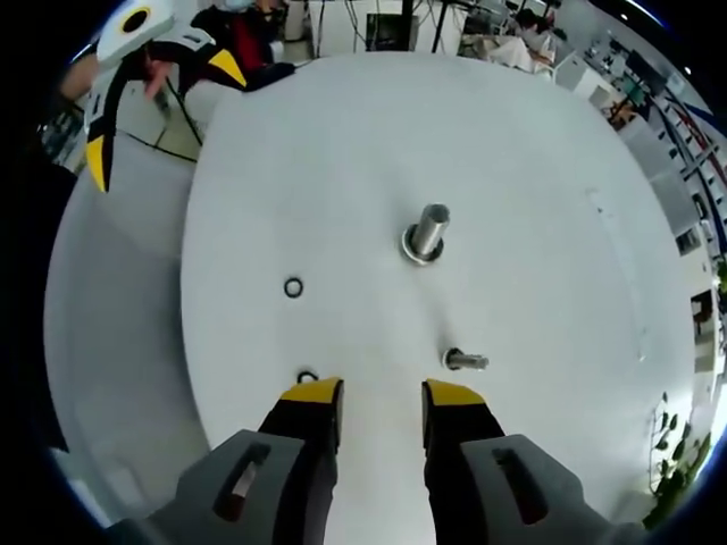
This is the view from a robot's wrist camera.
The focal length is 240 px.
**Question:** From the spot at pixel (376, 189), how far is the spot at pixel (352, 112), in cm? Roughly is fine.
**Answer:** 14 cm

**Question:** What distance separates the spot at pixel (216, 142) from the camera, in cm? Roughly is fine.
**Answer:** 26 cm

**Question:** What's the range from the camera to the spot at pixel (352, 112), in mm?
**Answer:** 272 mm

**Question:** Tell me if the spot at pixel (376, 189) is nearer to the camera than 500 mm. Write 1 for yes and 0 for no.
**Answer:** 1

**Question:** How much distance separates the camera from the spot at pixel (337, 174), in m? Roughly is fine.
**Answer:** 0.24 m

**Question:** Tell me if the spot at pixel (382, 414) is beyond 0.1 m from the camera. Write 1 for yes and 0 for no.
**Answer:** 1

